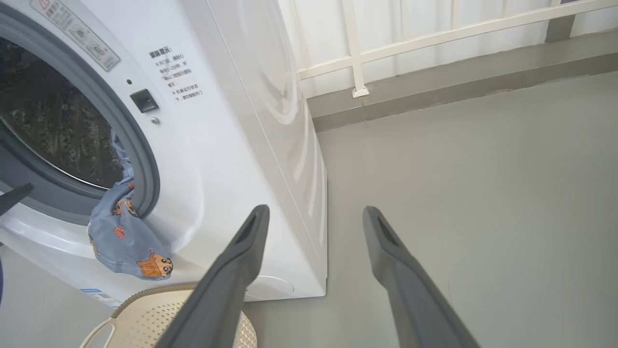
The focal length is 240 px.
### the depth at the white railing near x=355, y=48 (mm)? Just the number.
882

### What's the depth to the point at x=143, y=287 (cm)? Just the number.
47.2

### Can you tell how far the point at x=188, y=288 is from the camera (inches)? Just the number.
17.0

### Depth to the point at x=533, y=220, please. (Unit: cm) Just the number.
45.7

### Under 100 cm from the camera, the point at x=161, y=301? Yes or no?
Yes.

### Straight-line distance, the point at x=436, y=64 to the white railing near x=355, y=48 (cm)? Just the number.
40.5

